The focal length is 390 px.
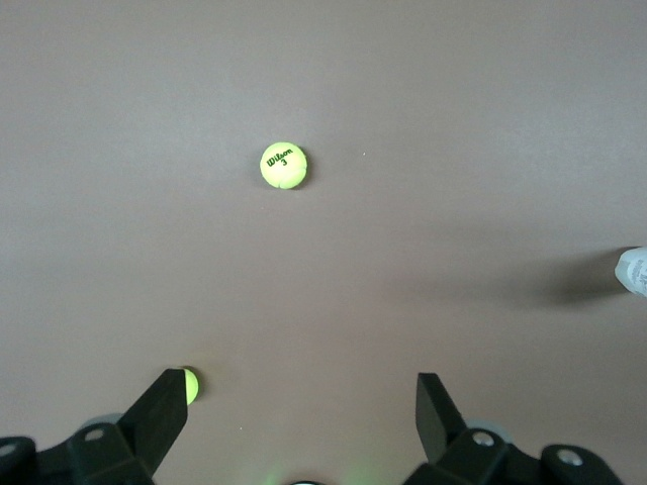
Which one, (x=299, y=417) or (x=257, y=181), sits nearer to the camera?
(x=257, y=181)

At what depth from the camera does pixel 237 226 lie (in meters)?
0.646

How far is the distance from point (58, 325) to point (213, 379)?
0.299 m

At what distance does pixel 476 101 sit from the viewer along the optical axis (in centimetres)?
58.6

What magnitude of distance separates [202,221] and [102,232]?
0.179 m

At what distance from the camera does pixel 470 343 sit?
65.1cm

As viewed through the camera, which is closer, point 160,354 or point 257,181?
point 257,181

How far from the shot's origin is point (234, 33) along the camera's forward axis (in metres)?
0.594

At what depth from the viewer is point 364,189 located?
62.0 centimetres

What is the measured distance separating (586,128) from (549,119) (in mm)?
57

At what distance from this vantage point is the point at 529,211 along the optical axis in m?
0.608

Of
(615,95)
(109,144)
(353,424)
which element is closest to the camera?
(615,95)

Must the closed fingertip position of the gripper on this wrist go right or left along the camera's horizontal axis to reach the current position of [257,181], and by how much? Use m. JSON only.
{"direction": "left", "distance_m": 0.101}

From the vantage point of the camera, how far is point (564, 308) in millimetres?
630

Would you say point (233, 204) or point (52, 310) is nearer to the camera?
point (233, 204)

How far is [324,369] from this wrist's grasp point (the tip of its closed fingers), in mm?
536

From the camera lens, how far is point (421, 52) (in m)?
0.579

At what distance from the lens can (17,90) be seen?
0.633m

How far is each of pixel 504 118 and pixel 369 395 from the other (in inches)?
19.73

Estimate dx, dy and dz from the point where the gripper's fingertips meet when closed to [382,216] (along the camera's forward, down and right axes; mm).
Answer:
(462, -110, 100)

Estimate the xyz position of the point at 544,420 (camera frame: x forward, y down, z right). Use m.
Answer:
(0.664, 0.298, 0.373)

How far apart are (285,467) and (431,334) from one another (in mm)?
367

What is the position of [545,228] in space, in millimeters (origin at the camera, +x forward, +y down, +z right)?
(611, -28, 343)

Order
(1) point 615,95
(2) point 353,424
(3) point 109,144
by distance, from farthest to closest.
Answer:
(2) point 353,424
(3) point 109,144
(1) point 615,95

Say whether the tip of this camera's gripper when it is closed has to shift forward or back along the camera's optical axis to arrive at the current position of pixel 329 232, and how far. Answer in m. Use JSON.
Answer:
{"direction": "forward", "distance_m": 0.472}

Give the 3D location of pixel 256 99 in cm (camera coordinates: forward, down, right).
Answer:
(60.8, -23.0, -11.0)

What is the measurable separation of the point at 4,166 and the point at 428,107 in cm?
70.5
